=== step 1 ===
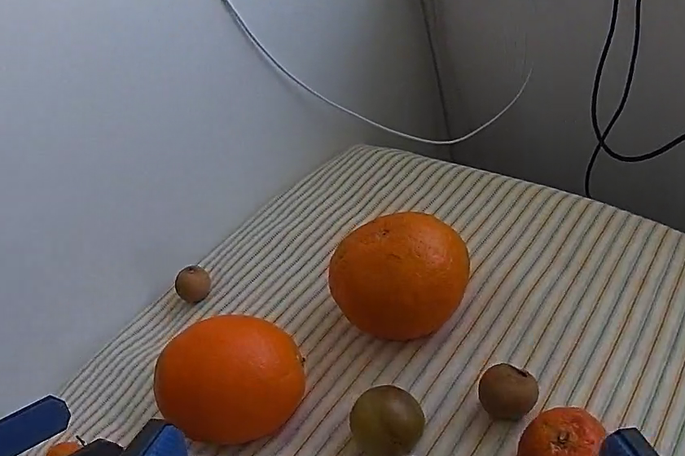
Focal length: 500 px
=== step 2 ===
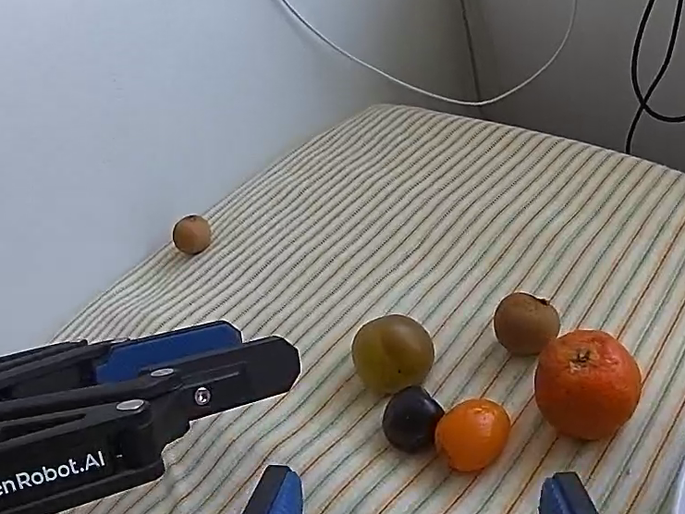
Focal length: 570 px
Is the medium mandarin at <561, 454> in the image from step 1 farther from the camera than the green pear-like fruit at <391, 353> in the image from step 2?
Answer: no
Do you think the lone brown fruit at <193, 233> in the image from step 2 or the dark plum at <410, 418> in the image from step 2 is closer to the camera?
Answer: the dark plum
